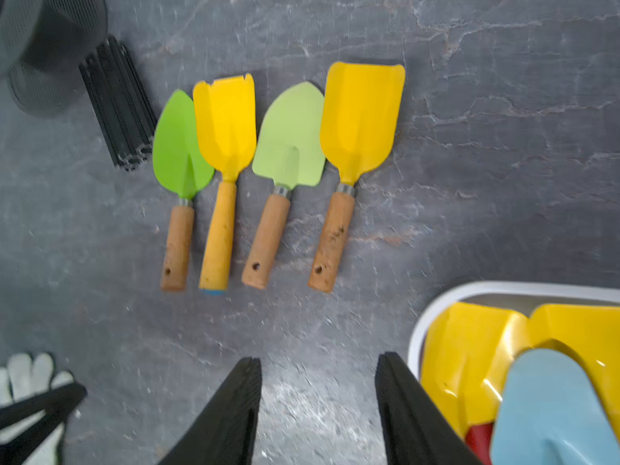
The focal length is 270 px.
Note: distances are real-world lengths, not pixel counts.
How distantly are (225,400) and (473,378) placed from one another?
0.639 feet

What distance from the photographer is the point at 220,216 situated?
26.3 cm

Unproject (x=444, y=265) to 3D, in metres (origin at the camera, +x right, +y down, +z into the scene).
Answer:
(0.113, 0.026, 0.222)

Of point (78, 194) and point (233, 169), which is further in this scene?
point (78, 194)

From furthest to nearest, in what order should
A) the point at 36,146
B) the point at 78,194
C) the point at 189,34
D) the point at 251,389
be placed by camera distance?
the point at 36,146
the point at 78,194
the point at 189,34
the point at 251,389

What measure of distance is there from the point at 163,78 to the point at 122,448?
39.5 centimetres

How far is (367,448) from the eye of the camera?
0.229m

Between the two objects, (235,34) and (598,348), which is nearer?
(598,348)

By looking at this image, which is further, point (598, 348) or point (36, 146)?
point (36, 146)

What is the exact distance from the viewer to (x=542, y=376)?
6.98 inches

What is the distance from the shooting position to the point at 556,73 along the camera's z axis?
0.679ft

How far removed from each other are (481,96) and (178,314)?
1.160 feet

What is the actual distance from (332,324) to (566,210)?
8.10 inches

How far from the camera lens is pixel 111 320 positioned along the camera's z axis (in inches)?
12.64

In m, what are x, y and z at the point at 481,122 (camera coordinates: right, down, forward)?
(0.146, -0.087, 0.221)

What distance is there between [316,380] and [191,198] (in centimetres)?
21.6

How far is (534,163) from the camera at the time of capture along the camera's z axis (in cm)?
20.8

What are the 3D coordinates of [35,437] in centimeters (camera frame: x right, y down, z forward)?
(-17.7, 12.4, 18.0)

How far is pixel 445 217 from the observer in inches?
8.82

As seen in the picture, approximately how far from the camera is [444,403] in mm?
200

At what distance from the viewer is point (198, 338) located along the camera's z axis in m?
0.285

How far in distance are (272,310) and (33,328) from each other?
337mm

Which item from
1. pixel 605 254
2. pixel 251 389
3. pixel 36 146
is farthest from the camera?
pixel 36 146
